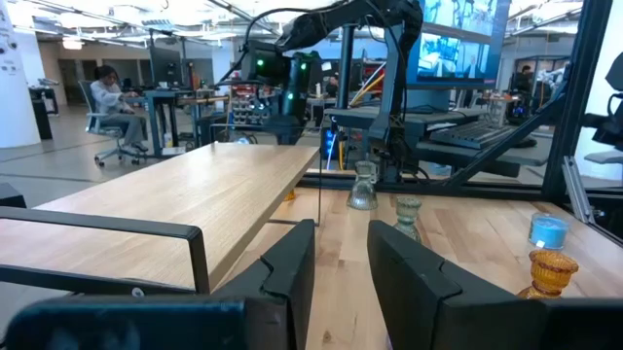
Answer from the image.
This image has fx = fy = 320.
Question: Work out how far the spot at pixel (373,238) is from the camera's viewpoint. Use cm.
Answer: 9.6 centimeters.

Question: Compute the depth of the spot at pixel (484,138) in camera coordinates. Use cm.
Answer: The depth is 101.1 centimeters.

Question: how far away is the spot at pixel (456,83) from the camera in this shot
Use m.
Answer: Somewhere near 1.125 meters.

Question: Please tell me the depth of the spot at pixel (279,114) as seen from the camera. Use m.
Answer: The depth is 0.588 meters.

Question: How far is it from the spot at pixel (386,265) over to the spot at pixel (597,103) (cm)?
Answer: The distance is about 86.8 centimeters.

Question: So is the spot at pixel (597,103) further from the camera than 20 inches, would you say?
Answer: Yes.

